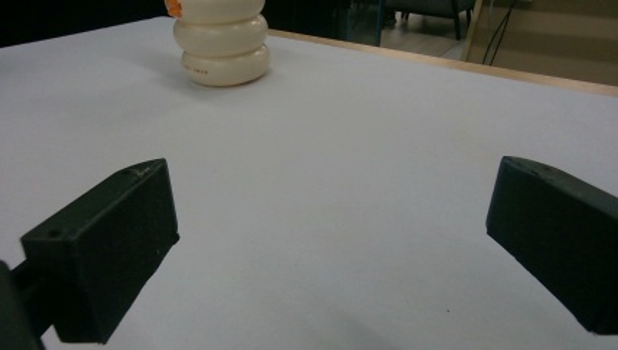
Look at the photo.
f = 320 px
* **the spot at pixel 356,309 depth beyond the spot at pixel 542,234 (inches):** 2.7
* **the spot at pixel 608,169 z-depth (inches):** 8.6
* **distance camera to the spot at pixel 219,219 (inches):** 7.5
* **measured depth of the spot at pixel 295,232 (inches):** 7.1
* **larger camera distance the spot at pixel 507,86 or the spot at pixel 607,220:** spot at pixel 507,86
